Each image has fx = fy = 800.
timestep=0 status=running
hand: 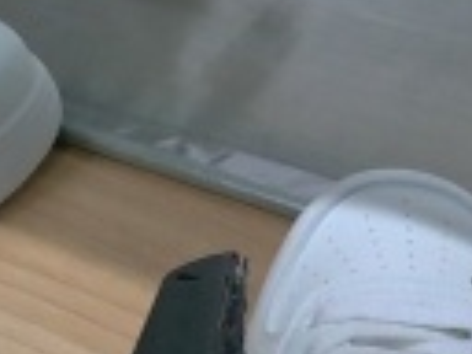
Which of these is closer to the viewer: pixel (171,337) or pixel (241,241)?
Pixel (171,337).
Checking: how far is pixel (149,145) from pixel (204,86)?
5.5 centimeters.
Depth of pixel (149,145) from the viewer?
36.6 centimeters.
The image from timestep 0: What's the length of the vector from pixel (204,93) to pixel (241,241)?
10.7 centimeters.
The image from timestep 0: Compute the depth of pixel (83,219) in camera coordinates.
33.8 centimeters.
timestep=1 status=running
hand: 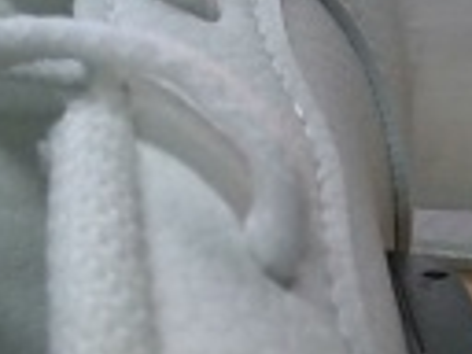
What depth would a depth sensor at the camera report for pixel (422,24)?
42.4 centimeters.
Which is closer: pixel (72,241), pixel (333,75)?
Pixel (72,241).
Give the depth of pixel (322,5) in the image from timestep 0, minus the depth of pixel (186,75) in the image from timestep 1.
37.9 centimeters.
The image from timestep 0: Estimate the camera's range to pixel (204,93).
40.1 centimeters.
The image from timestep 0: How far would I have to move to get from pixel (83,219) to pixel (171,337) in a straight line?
26.1 centimeters.
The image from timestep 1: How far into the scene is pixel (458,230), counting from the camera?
29.3 centimeters.
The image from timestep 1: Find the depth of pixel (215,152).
7.7 centimeters.
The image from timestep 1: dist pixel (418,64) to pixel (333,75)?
30.9 centimeters.
